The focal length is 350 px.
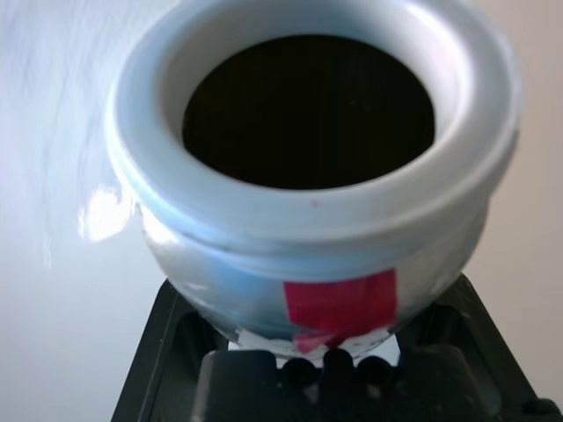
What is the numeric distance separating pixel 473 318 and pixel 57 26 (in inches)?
18.12

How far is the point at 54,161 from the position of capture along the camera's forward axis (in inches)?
14.20

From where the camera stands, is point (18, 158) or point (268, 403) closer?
point (268, 403)

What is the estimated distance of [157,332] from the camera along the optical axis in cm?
7.9

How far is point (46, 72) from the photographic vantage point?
366 mm

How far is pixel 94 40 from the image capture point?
36.4 centimetres

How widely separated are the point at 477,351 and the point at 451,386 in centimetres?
1.9

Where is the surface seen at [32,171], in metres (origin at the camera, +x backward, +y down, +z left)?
(-0.362, -0.043, 0.261)

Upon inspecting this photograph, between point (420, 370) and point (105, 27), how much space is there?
1.414 feet

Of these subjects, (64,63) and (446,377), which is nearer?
(446,377)

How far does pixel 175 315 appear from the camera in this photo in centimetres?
8.3

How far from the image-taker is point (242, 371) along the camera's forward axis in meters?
0.063

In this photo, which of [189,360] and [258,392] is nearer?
[258,392]

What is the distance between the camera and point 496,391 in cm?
6.7

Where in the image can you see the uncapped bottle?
(307, 168)

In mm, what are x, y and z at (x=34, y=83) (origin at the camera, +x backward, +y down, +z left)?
(-367, -138, 262)

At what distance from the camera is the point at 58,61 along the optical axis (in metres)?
0.366
